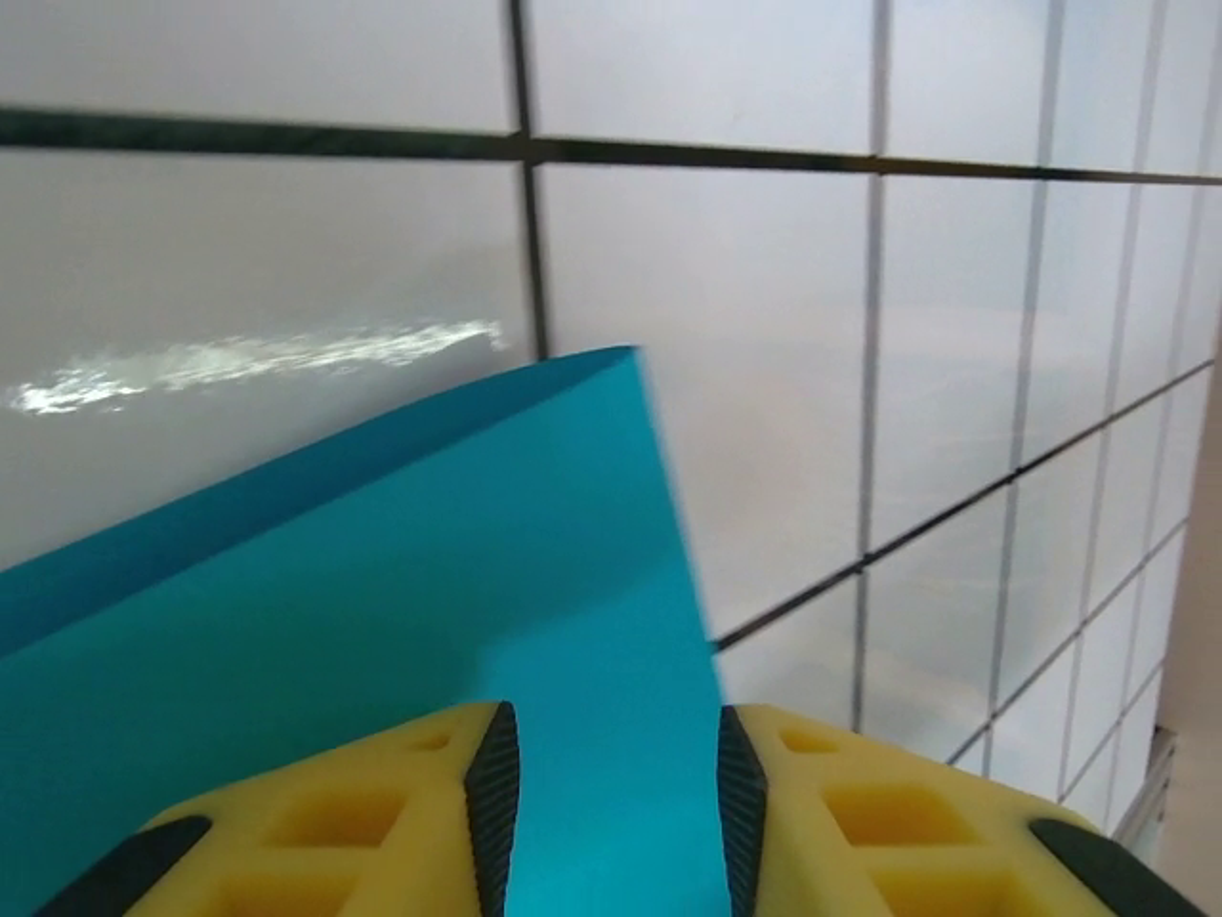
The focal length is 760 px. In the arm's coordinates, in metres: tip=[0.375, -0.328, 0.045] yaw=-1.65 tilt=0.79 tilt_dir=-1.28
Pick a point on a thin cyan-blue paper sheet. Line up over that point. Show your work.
Thin cyan-blue paper sheet: pixel (478, 545)
Going straight down, the gripper lands at: (514, 676)
Gap right in the image: about -0.005 m
Gap up in the image: about 0.021 m
Image right, in the arm's axes = (cos(yaw), sin(yaw)) = (cos(-1.65), sin(-1.65)) = (-0.079, -0.997)
Image up, in the arm's axes = (-sin(yaw), cos(yaw)) = (0.997, -0.079)
Move = gap right * image right + gap up * image up = -0.005 * (-0.079, -0.997) + 0.021 * (0.997, -0.079) = (0.021, 0.003) m
New position = tip + move = (0.375, -0.328) + (0.021, 0.003) = (0.396, -0.325) m
Distance to move = sqrt(0.021^2 + 0.003^2) = 0.021 m
Lined up before moving (within 0.02 m)? 0.021 >= 0.02, so no
